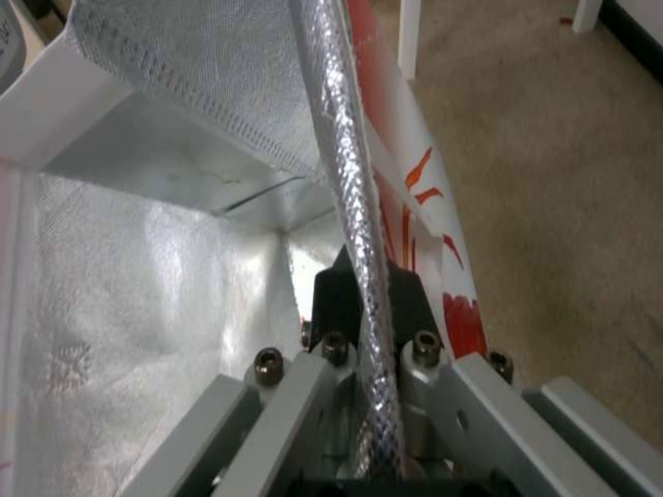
point (421, 47) distance from viewpoint	103.9 centimetres
point (425, 342) distance from viewpoint	9.8 centimetres
point (631, 228) distance from viewpoint	66.4 centimetres
point (488, 398) distance from viewpoint	7.4 centimetres
point (545, 171) distance from viewpoint	76.0 centimetres
point (444, 64) distance from viewpoint	98.5 centimetres
depth to point (552, 112)	83.2 centimetres
